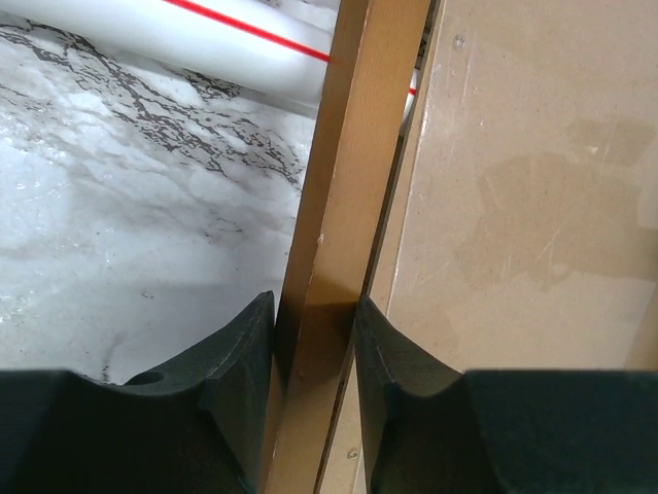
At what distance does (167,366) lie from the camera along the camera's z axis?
3.24 inches

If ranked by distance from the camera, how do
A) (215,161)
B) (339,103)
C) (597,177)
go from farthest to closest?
(597,177), (215,161), (339,103)

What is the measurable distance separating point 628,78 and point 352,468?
229mm

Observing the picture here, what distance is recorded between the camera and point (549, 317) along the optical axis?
0.22 metres

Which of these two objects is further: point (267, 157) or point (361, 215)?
point (267, 157)

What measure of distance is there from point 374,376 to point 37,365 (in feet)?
0.38

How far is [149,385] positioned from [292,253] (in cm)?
7.6

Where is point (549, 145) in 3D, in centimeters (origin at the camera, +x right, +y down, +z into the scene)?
(10.1, -4.6, 18.3)

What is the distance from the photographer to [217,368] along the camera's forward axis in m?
0.08

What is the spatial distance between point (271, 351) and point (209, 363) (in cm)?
5.0

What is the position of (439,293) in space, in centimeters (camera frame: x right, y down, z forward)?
(4.9, 2.1, 17.7)

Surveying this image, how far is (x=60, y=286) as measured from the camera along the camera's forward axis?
12.9cm

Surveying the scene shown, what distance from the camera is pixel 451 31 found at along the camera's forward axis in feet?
0.48

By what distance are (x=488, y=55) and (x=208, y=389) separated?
0.15 metres

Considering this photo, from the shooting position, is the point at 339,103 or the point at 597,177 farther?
the point at 597,177

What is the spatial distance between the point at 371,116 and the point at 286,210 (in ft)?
0.18

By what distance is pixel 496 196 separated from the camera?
176 mm

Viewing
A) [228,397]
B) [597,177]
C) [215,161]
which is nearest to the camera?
[228,397]

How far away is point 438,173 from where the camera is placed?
0.16m

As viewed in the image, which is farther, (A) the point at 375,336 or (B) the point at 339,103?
(B) the point at 339,103

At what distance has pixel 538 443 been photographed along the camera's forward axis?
0.101 feet

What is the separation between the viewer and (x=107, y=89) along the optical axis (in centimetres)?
12.6

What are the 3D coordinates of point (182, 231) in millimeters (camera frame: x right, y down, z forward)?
(-52, -6, 144)
